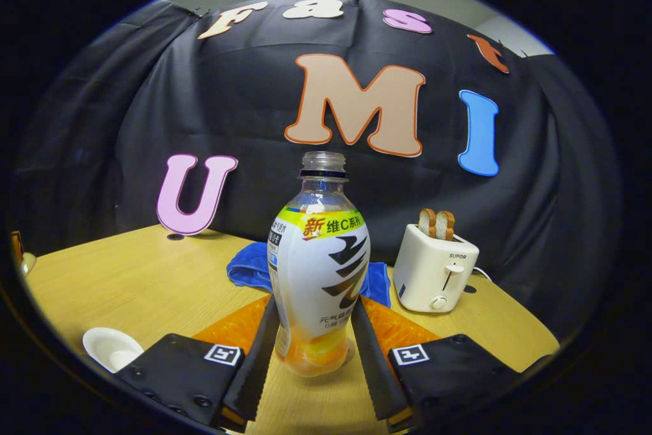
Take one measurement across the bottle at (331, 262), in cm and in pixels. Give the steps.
True span: about 4.9 cm
Opposite edges: (269, 267), (368, 260)
Span in the image = sqrt((368 - 269)^2 + (267 - 260)^2) = 99 px
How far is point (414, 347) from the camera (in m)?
0.061
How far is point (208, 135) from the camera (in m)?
0.533
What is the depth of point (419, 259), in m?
0.304
